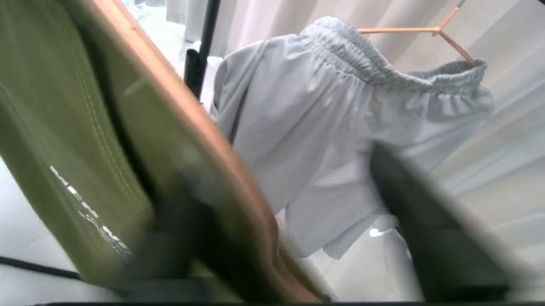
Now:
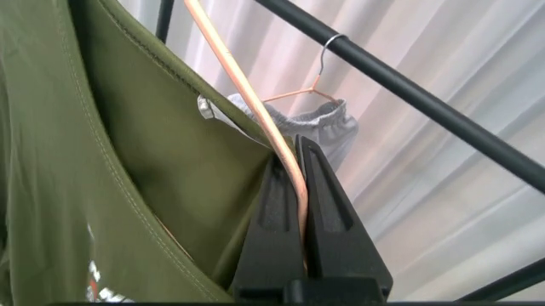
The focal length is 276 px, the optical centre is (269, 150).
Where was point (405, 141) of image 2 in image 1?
[508, 98]
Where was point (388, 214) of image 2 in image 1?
[461, 180]
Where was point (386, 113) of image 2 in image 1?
[489, 59]
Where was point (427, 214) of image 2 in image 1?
[513, 186]
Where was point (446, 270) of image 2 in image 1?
[519, 248]
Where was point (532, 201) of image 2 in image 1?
out of view
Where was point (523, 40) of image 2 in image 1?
out of view
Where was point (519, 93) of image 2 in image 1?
out of view
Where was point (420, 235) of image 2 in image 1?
[495, 208]
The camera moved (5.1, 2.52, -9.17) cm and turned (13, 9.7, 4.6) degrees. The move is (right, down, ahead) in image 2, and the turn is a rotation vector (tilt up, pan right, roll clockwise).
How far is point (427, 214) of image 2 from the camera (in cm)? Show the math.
In image 1: (513, 186)
Lens distortion: too large to triangulate
Depth by eye: about 111.1 cm
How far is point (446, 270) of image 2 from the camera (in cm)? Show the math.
In image 1: (519, 248)
Lens distortion: too large to triangulate
Depth by eye: about 117.4 cm
